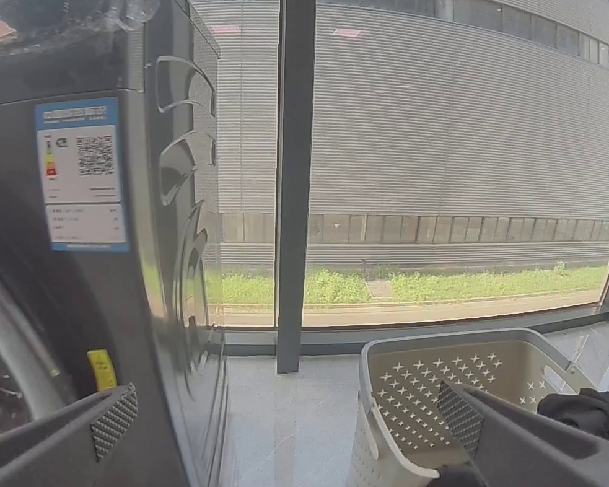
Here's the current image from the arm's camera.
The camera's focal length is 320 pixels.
[request] What distance is the point at [420, 98] from the camera at (cm)?
[reply] 78.6 centimetres
[request] Checking: how far is the point at [151, 61] from my camera right now (cm)?
[reply] 18.1 centimetres
[request] Estimate how far the point at [447, 261] lies from the point at [565, 310] in the physical scene. I need it in cm.
[reply] 63.8 centimetres
[request] Determine whether the point at [565, 310] is positioned at a distance of less than 40 centimetres from the camera.
[reply] nope
[request] What's the distance to the point at [447, 261] from the camera position (cm)?
[reply] 95.3 centimetres
